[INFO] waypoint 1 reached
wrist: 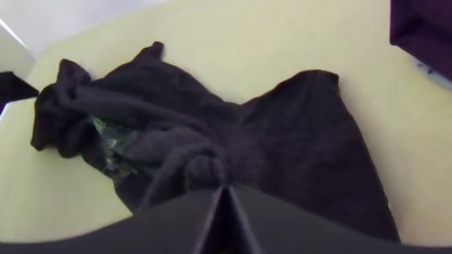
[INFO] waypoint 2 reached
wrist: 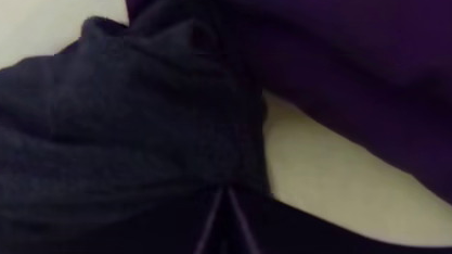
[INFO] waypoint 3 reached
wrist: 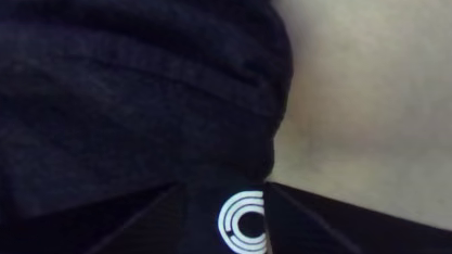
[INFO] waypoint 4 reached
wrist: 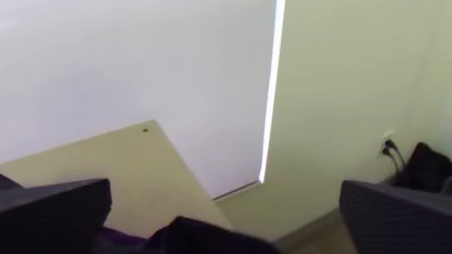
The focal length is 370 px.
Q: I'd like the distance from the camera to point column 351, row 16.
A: 80.1 centimeters.
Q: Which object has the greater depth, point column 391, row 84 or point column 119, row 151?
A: Point column 391, row 84.
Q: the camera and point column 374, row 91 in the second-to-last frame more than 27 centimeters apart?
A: No.
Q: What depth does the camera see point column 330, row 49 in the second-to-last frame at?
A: 13.3 centimeters.
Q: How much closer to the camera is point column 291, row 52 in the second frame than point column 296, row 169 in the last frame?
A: 89.1 centimeters.
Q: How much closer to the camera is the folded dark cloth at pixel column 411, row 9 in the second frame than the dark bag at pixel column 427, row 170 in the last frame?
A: 133.2 centimeters.
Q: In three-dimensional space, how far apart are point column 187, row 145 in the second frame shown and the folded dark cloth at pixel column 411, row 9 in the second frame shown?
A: 9.9 centimeters.
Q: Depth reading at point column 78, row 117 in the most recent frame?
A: 59.1 centimeters.
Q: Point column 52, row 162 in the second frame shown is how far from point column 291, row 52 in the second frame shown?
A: 11.8 centimeters.
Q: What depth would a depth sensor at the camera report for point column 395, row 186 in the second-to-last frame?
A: 13.3 centimeters.
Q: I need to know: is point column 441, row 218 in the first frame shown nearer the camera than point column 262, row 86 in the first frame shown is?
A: Yes.
